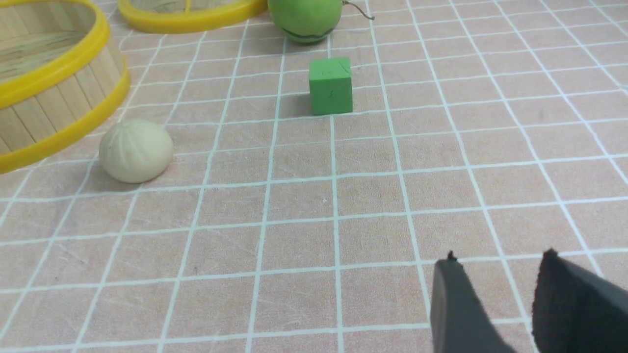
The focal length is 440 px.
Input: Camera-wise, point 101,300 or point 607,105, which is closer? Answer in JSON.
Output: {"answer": "point 101,300"}
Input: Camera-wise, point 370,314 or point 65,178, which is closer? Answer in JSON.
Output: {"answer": "point 370,314"}
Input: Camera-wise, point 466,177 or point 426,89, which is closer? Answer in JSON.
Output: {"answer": "point 466,177"}
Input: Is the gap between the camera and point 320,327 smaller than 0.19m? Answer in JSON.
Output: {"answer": false}
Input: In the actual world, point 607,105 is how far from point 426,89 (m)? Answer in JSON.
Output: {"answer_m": 0.142}
